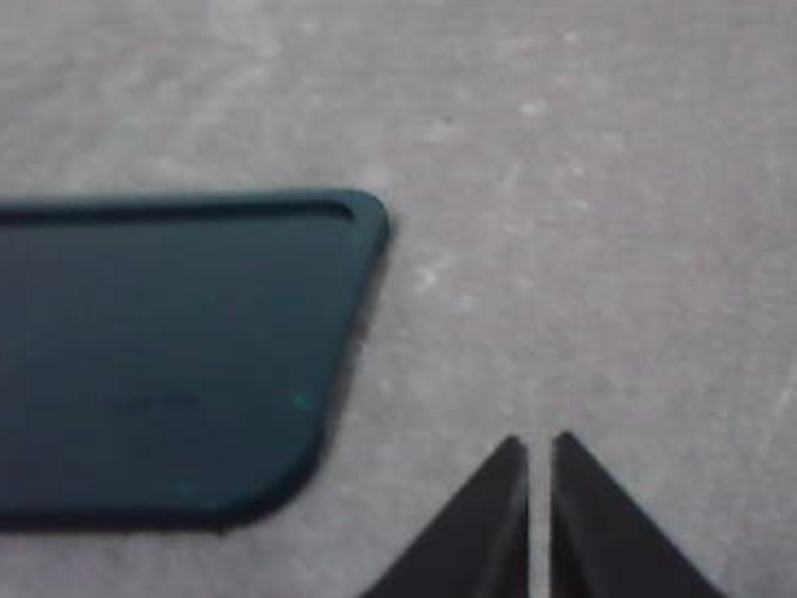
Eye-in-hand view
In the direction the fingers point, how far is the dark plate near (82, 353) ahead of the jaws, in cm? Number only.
18.7

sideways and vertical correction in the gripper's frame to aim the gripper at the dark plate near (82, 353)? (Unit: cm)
15.0 to the left, 8.4 down

